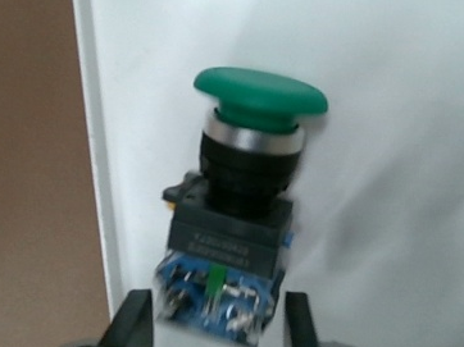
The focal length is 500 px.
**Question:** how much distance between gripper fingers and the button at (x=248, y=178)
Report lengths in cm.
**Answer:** 5.3

